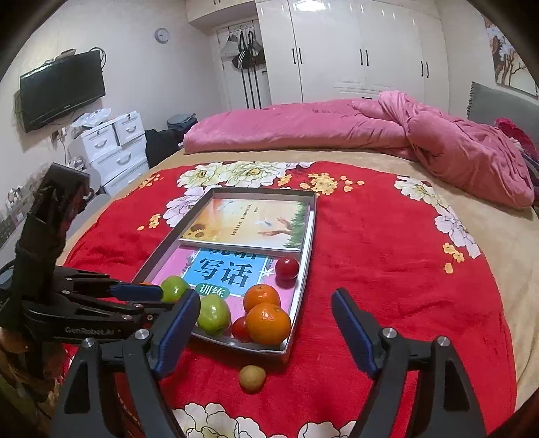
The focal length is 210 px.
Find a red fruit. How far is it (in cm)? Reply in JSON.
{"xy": [287, 267], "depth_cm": 25.1}
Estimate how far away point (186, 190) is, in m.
0.491
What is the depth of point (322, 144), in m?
0.654
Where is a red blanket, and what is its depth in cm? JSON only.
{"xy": [390, 241], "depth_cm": 27.9}
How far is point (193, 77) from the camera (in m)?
2.100
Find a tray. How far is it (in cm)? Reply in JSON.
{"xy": [178, 254], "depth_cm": 32.1}
